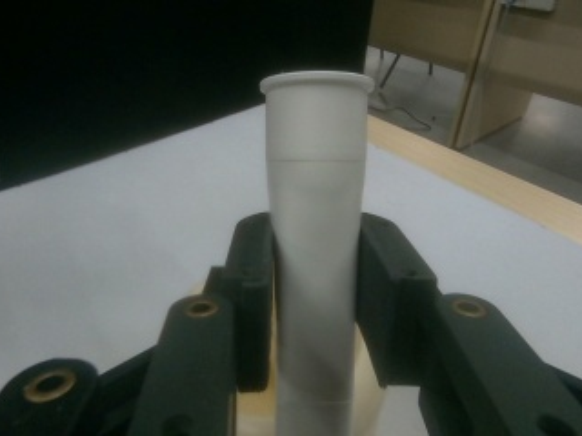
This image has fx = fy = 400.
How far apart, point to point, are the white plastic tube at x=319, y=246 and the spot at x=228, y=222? About 31.4 cm.
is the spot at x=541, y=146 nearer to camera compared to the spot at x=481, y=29 No.
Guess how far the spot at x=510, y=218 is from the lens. About 39.2 cm.
